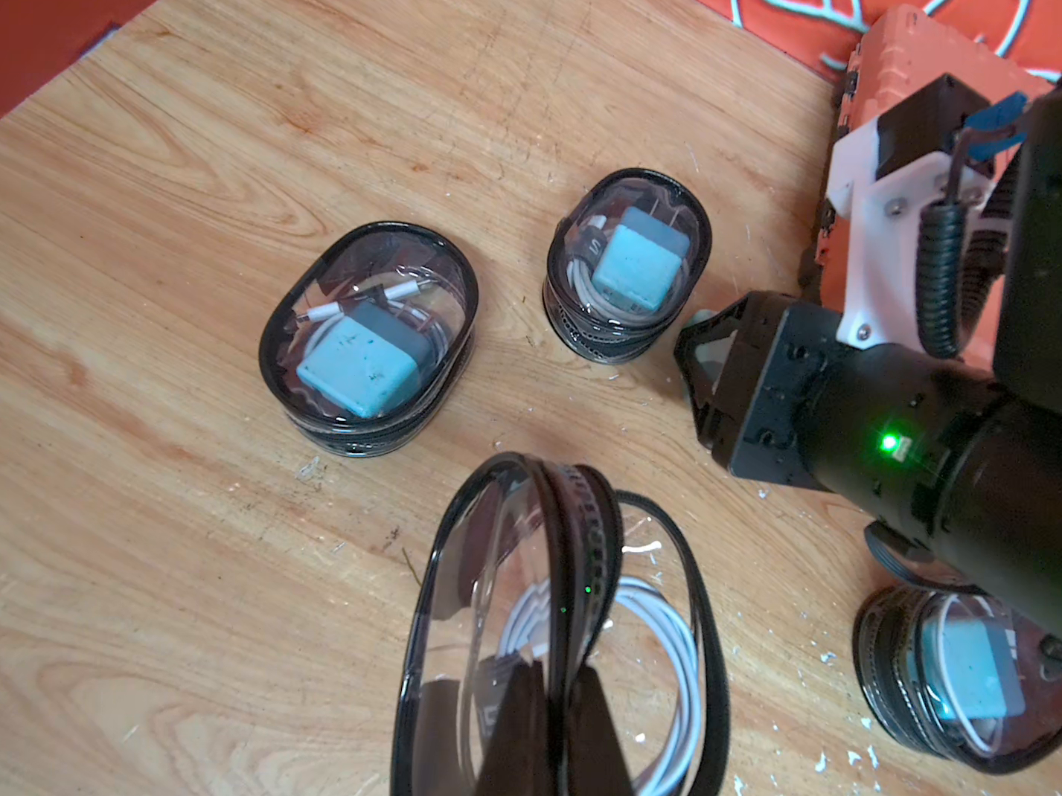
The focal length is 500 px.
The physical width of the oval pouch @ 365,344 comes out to 10.5 centimeters.
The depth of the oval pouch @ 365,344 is 22.1 centimeters.
